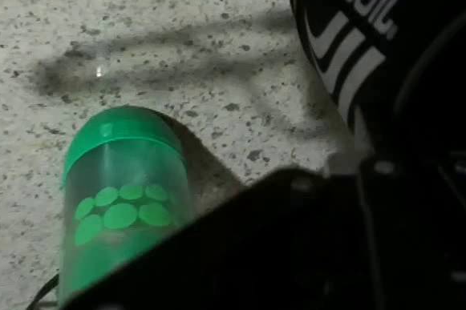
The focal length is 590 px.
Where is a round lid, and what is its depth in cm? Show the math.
Pixel: (126, 122)
Opposite edges: (68, 148), (170, 128)
Span in the image = sqrt((170 - 68)^2 + (148 - 128)^2) = 104 px
Actual span ≈ 7.2 cm
Depth = focal length * actual span / span in the image = 590 * 7.2 / 104 = 40.8 cm
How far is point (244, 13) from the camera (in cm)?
43.3
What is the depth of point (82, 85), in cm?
43.1
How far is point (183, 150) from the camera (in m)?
0.443
